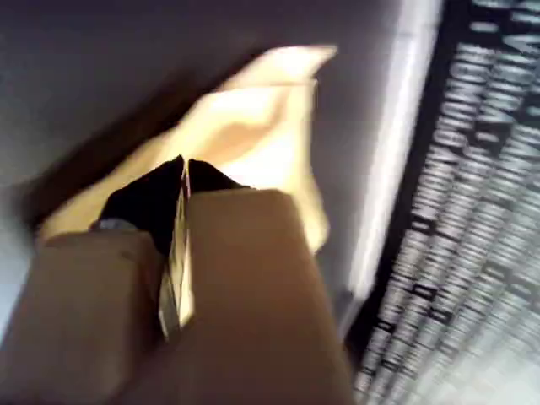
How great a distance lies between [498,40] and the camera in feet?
1.647

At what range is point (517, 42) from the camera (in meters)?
0.494

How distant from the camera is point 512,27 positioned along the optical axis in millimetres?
487
